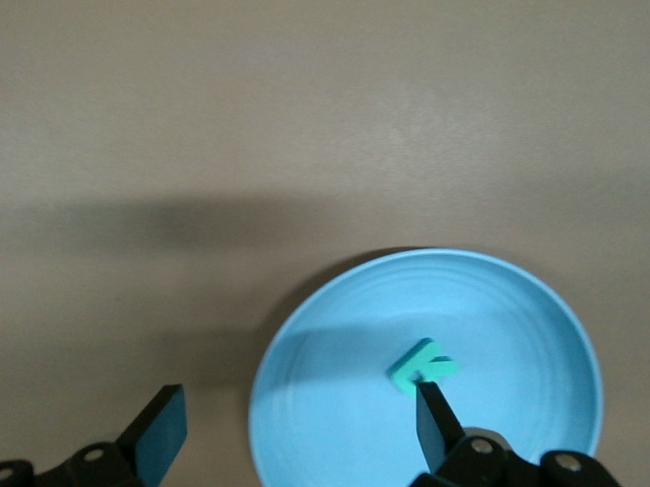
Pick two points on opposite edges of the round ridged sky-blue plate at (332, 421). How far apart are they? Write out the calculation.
Physical span ≈ 18.3 cm
Opposite edges: (252, 395), (587, 337)
Span in the image = sqrt((587 - 252)^2 + (395 - 337)^2) = 340 px
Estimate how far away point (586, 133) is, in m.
0.221
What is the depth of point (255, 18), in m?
0.206
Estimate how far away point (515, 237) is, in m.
0.228
